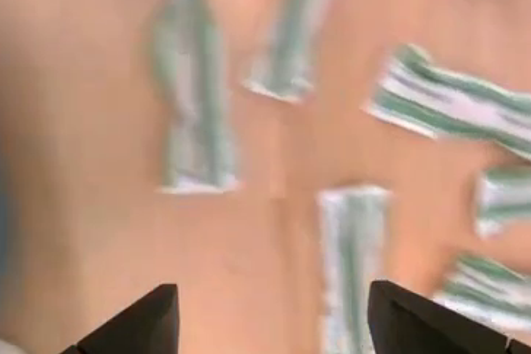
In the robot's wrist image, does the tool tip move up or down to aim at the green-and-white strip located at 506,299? down
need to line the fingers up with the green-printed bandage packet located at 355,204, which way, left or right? right
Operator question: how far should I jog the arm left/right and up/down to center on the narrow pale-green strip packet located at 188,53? left by 1.0 in, up by 2.1 in
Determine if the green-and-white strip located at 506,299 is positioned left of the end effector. no
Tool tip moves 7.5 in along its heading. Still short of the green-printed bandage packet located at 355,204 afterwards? no
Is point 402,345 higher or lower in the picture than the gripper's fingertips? lower
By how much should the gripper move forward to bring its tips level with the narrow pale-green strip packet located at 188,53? 3.8 in
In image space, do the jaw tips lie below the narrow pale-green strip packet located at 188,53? yes
